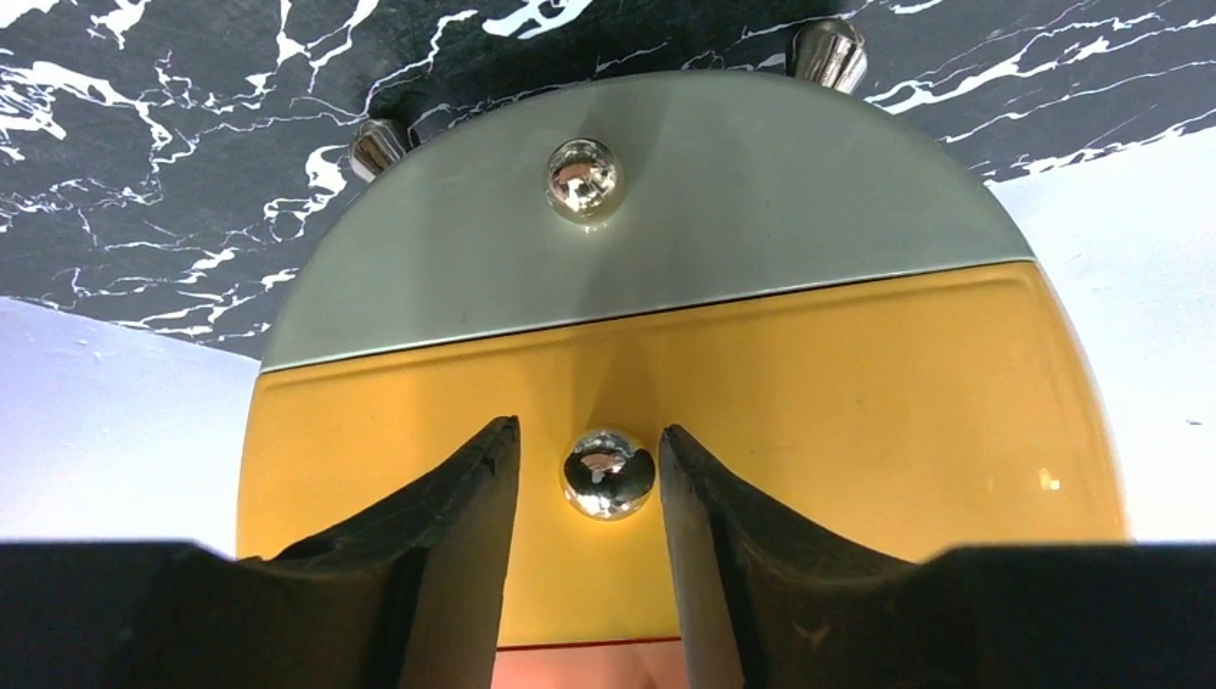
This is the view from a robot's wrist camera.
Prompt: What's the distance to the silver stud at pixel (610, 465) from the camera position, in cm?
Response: 14.4 cm.

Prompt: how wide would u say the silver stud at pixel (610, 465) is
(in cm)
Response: 2.1 cm.

